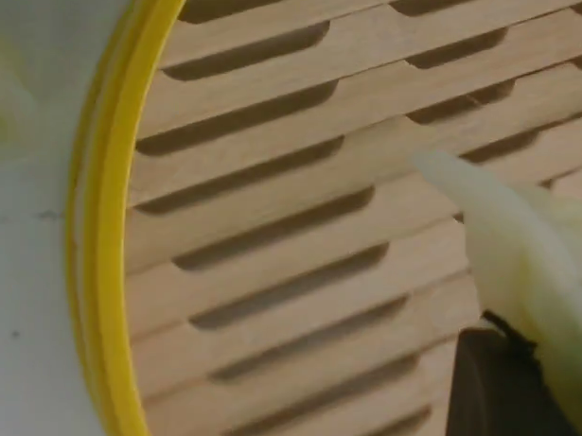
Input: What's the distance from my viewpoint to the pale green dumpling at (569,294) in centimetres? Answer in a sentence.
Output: The z-distance from the camera to the pale green dumpling at (569,294) is 10.9 cm.
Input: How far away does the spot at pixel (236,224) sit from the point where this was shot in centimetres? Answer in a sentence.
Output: In this image, the depth of the spot at pixel (236,224) is roughly 20.0 cm.
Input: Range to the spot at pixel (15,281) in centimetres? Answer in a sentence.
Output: The spot at pixel (15,281) is at a depth of 21.5 cm.
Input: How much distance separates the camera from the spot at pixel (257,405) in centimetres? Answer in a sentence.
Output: Looking through the camera, the spot at pixel (257,405) is about 20.2 cm away.
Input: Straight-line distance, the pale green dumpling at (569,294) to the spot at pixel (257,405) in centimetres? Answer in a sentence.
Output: A straight line from the pale green dumpling at (569,294) to the spot at pixel (257,405) would be 10.8 cm long.
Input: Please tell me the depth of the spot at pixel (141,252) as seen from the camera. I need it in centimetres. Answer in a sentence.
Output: The spot at pixel (141,252) is at a depth of 19.3 cm.
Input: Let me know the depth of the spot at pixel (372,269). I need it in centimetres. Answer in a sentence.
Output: From the lens, the spot at pixel (372,269) is about 21.3 cm away.
